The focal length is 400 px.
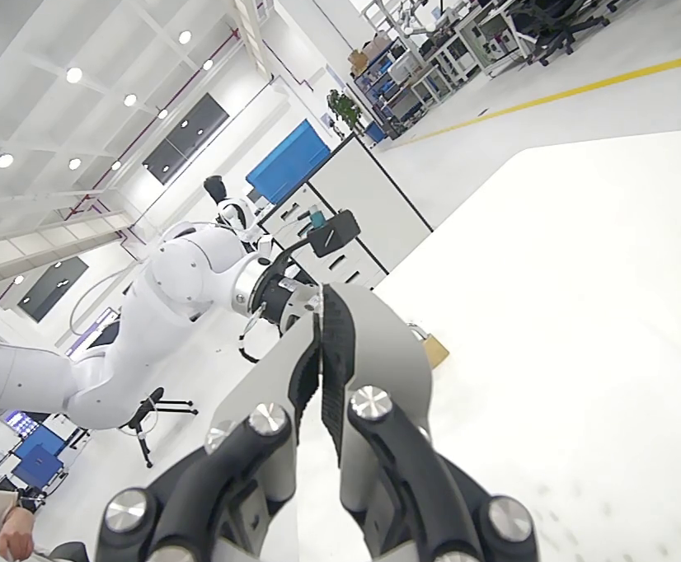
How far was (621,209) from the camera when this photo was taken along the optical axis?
428 millimetres

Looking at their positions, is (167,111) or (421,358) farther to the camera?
(167,111)

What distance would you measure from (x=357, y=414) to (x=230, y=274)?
37.8 cm

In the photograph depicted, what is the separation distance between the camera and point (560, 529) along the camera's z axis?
0.781 feet

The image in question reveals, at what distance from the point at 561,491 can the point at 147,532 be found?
0.28 metres

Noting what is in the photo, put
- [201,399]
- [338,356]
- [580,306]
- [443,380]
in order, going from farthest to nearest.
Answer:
[201,399]
[443,380]
[580,306]
[338,356]

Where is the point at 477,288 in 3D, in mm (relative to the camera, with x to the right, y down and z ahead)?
(169, 9, 515)

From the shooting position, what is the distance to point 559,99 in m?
3.16

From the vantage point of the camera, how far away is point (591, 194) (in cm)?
48.5

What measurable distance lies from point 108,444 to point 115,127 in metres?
4.57

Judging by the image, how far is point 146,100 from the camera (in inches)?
231.63

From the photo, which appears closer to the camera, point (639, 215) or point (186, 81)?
point (639, 215)

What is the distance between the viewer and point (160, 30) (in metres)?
5.03

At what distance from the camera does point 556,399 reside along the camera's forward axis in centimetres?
31.2

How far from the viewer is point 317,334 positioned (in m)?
0.12

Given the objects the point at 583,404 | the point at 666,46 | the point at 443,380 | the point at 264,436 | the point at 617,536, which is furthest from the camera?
the point at 666,46

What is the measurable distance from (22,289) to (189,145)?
329.2cm

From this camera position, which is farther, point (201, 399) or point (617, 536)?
point (201, 399)

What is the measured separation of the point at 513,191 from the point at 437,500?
64.5cm

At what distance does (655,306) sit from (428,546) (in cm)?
33.7

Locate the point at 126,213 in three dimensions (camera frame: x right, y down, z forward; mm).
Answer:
(-3348, -1095, 5934)

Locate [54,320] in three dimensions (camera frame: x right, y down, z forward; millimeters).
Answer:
(-4191, 558, 5268)

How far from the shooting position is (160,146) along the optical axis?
586.6 centimetres
